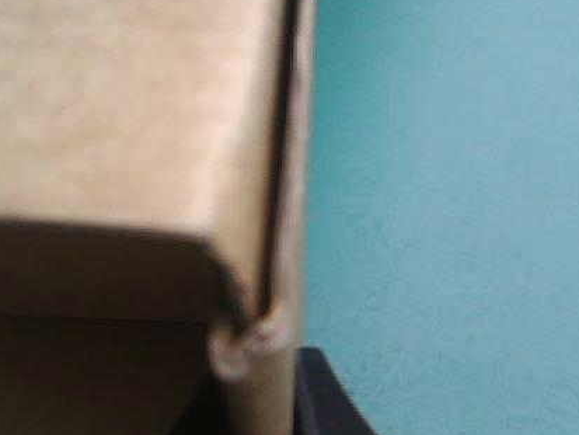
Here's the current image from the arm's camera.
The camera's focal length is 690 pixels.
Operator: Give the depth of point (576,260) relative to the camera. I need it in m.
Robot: Looks like 0.273 m.
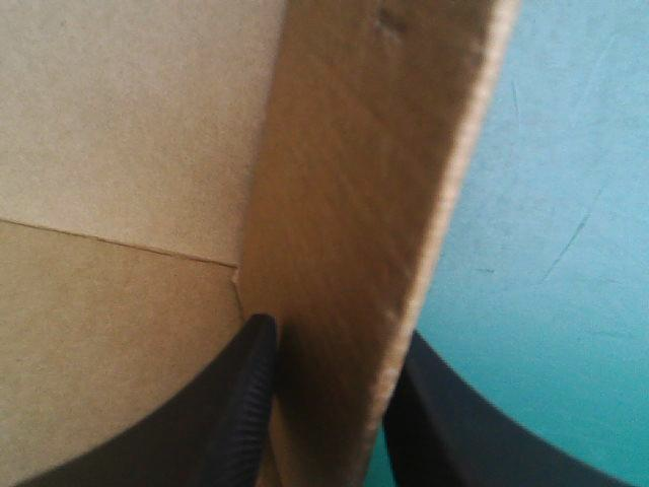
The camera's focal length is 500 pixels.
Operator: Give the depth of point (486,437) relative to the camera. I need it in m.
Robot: Looks like 0.072 m.
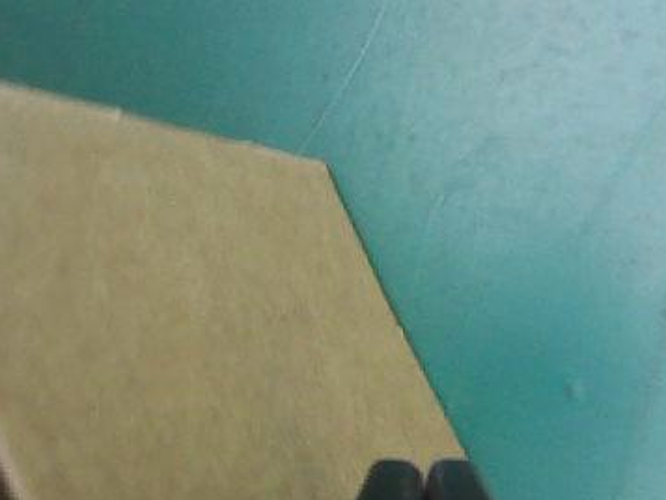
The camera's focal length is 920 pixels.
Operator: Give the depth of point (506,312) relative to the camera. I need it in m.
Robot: Looks like 0.261 m.
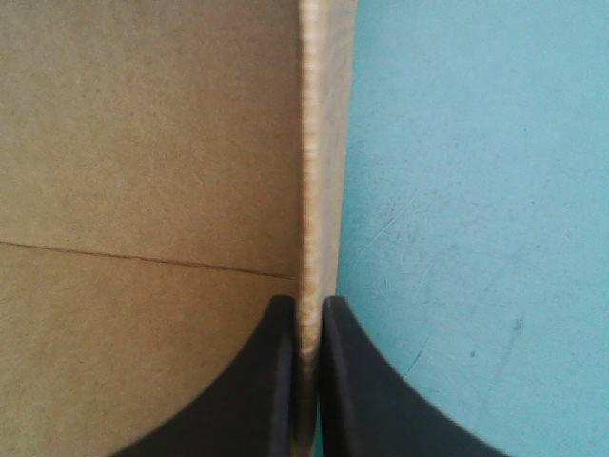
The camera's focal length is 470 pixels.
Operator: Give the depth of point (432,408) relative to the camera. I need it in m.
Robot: Looks like 0.072 m.
